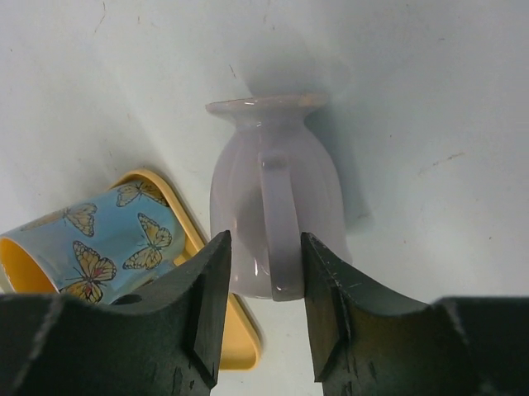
Hey, how would you shift the mug @ (105, 245) so it ends up where the handle @ (283, 241) is? Use the camera's left/right, up/down and forward/back.
A: 12.1 centimetres to the right, then 1.5 centimetres up, then 9.5 centimetres back
B: 12.1 centimetres to the left, then 1.5 centimetres up, then 9.5 centimetres back
Answer: A
Is the handle less than 3 centimetres wide from edge to edge?
A: No
B: Yes
Answer: B
